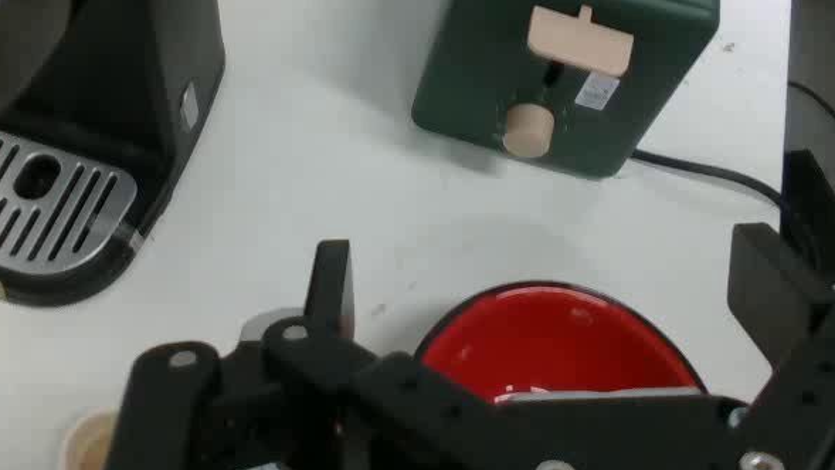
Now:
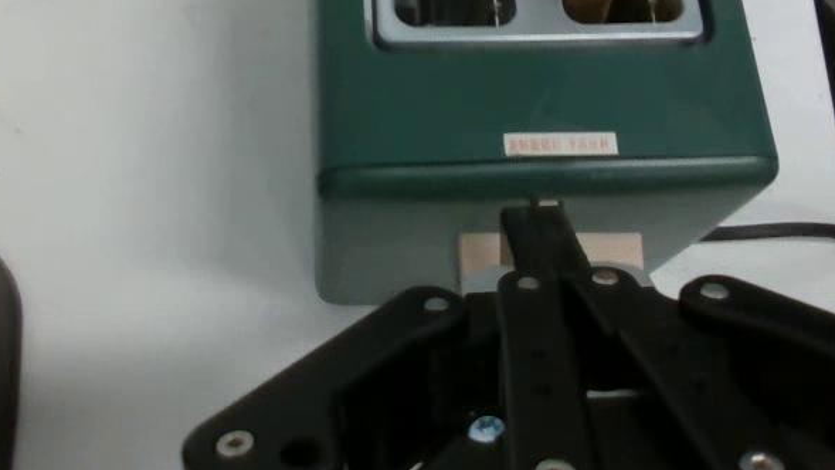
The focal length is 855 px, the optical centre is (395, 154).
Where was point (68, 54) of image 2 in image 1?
out of view
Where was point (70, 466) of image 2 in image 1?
[229, 160]
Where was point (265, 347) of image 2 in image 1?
[368, 137]
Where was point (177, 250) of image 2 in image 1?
[327, 68]
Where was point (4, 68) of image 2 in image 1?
out of view
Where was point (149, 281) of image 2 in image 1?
[305, 79]
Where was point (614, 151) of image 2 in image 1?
out of view
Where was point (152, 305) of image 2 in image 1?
[303, 93]
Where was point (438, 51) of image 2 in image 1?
out of view
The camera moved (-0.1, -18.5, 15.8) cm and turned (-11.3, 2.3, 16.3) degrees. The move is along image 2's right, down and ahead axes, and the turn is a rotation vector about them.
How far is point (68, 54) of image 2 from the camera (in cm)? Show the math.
Same point in image 1: out of view, so can't triangulate
Depth ≈ 40.2 cm
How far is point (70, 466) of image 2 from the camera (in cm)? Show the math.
Same point in image 1: (229, 160)
Lens distortion: small
With the camera's turn undone = (229, 160) rotated by (11.3, -2.3, -16.3) degrees = (175, 44)
Shift in y = 44 − 466 = -422 px
Pixels from centre = 44 − 154 = -110 px
Depth = (focal length × move down − pixels from centre × move ahead) / shift = (855 × (-18.5) − (-110) × 15.8) / (-422) = (-15817.5 − (-1738)) / (-422) = -14079.5 / (-422) = 33.4 cm
